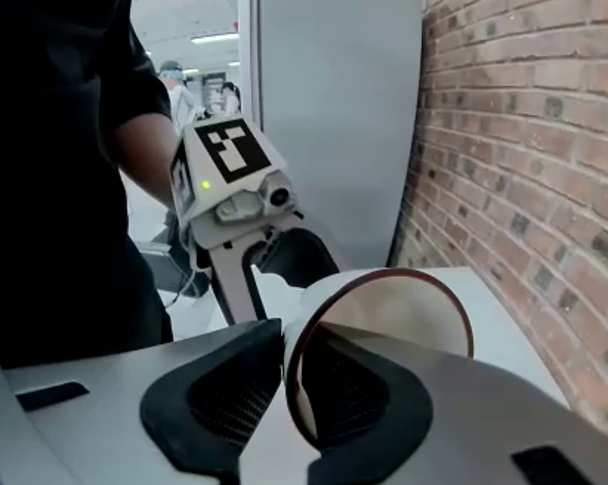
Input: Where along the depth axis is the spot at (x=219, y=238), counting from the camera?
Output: roughly 16.2 cm
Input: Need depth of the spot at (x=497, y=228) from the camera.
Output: roughly 42.7 cm
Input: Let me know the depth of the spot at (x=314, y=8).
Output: roughly 42.5 cm
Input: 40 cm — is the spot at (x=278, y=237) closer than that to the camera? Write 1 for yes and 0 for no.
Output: 1
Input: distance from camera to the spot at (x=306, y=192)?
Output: roughly 73.9 cm
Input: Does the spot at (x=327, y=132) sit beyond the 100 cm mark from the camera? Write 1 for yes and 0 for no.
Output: 0
